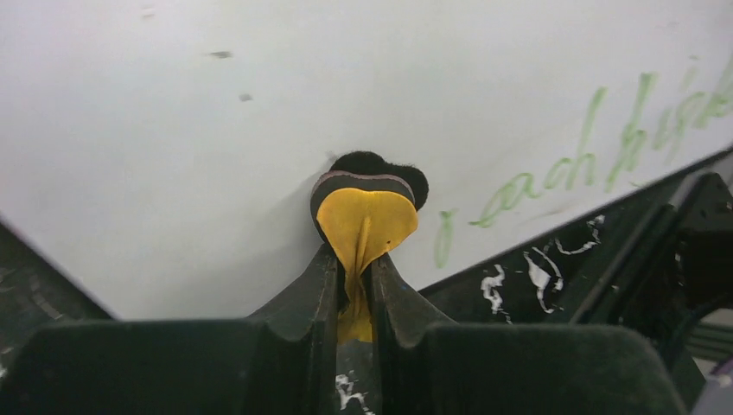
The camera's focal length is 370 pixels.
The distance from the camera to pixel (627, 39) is 13.4 centimetres.
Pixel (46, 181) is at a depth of 11.1 centimetres.
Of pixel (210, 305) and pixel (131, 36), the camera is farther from pixel (210, 305).
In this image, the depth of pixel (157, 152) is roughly 11.5 centimetres.
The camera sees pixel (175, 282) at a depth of 13.5 centimetres.
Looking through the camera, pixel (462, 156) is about 14.1 centimetres away.
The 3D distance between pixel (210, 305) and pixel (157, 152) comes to 6.2 centimetres.
